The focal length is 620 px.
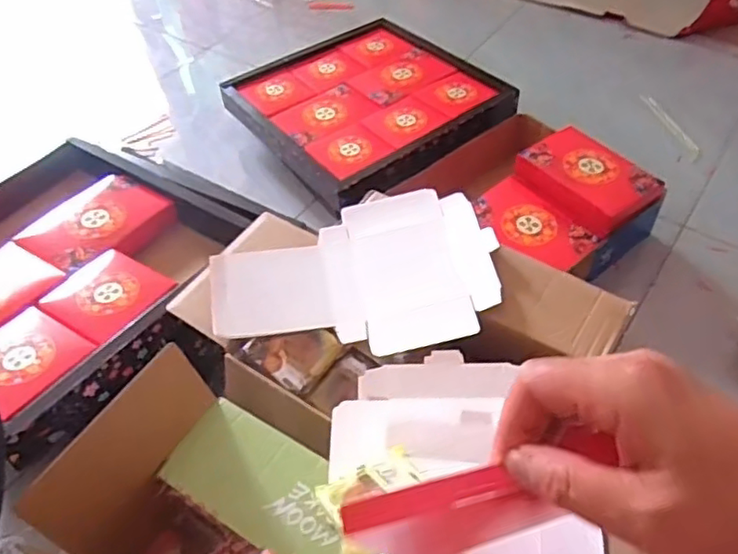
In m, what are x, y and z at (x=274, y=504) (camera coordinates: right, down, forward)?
(-0.095, 0.230, 0.626)

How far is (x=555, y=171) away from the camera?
102.5 centimetres

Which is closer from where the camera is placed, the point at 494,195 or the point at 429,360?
the point at 429,360

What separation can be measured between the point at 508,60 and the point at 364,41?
350 mm

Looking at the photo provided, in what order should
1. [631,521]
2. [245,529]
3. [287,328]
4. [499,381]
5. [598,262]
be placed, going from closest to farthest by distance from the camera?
[631,521] < [245,529] < [499,381] < [287,328] < [598,262]

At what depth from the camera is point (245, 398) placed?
0.722 meters

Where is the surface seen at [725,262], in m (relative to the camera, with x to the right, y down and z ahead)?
(0.601, -0.024, 1.050)

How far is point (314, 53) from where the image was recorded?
1392mm

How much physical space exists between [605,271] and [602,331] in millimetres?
371

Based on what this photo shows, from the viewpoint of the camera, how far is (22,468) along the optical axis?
692mm

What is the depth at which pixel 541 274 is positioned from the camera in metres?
0.776

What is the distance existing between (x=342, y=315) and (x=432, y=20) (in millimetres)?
1147

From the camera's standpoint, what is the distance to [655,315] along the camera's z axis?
988mm

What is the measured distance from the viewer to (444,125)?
115.9cm

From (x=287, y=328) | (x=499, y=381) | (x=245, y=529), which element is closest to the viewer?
(x=245, y=529)

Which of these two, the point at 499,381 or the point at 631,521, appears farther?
the point at 499,381

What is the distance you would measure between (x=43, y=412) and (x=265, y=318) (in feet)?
0.875

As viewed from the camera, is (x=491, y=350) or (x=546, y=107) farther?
(x=546, y=107)

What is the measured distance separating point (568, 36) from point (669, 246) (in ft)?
2.206

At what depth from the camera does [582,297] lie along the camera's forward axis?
755 millimetres

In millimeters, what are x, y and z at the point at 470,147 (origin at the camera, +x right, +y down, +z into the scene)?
(188, -241, 1154)

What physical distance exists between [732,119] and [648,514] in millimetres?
1356

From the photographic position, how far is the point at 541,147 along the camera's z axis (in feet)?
3.494
